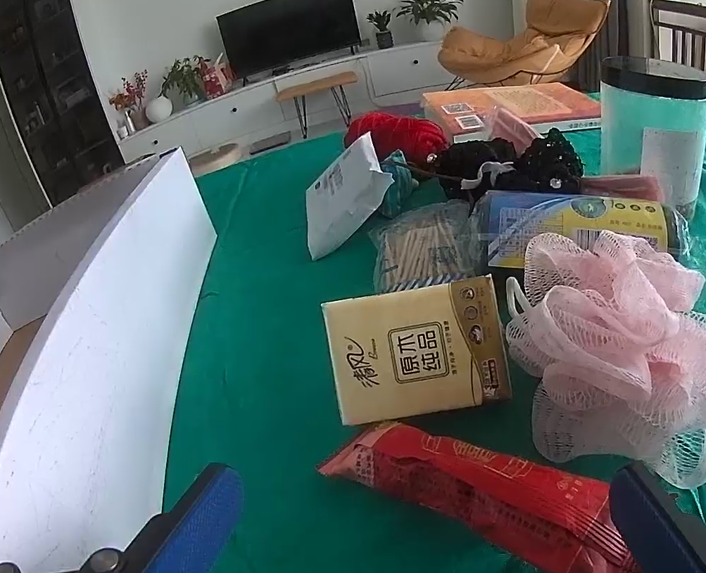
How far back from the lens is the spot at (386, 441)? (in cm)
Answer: Roughly 15.5 cm from the viewpoint.
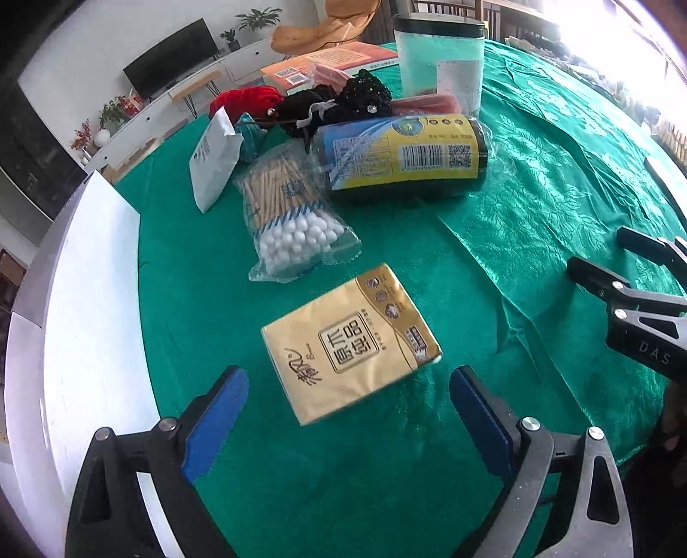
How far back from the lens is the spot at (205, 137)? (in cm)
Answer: Roughly 22.3 cm from the viewpoint.
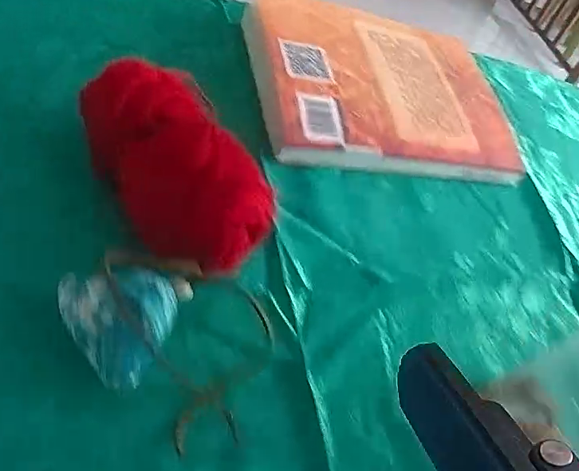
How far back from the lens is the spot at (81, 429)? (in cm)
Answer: Roughly 17.4 cm from the viewpoint.
